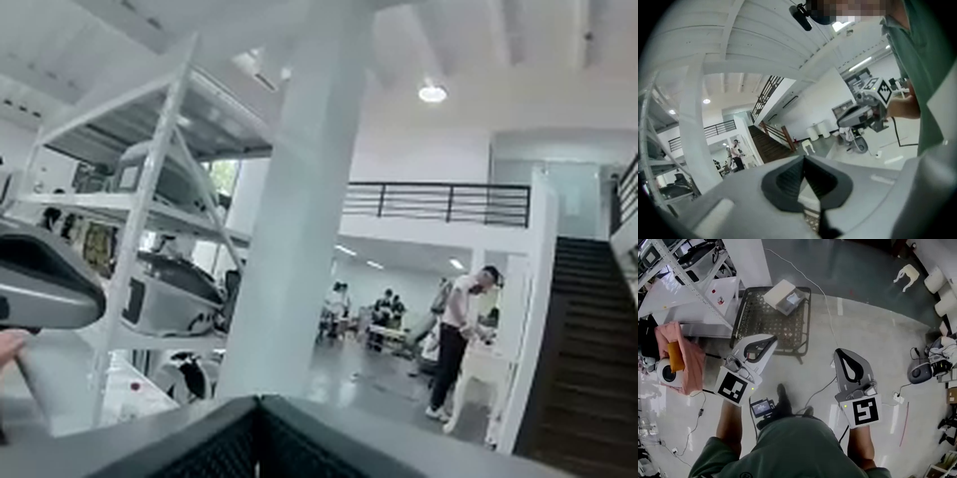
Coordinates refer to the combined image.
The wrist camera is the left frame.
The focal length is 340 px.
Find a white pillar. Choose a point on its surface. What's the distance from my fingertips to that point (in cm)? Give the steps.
Where the fingertips would meet: pixel (249, 392), depth ≈ 10.7 cm
White pillar: pixel (302, 185), depth ≈ 117.8 cm
Forward = object depth - fingertip depth = 117.8 - 10.7 = 107.1 cm
Right of the fingertips ≈ 12.1 cm
Down from the fingertips ≈ -21.7 cm
Distance = sqrt(forward^2 + right^2 + down^2) = sqrt(107.1^2 + 12.1^2 + (-21.7)^2) = 109.9 cm
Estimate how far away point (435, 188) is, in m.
6.597
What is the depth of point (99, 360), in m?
0.891
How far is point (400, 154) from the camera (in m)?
7.222
